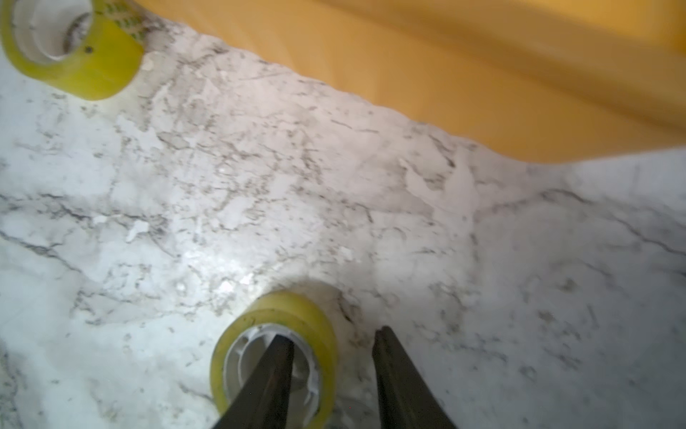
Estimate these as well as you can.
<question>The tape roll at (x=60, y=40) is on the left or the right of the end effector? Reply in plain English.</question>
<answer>Relative to the gripper, the tape roll at (x=60, y=40) is on the left.</answer>
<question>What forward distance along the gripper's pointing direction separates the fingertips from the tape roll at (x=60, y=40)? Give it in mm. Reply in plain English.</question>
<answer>The forward distance from the fingertips along the approach axis to the tape roll at (x=60, y=40) is 68 mm.</answer>
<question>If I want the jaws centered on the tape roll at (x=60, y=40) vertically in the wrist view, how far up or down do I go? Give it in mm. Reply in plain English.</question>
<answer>In end-effector coordinates, the vertical delta from the gripper's pointing axis to the tape roll at (x=60, y=40) is 104 mm up.</answer>
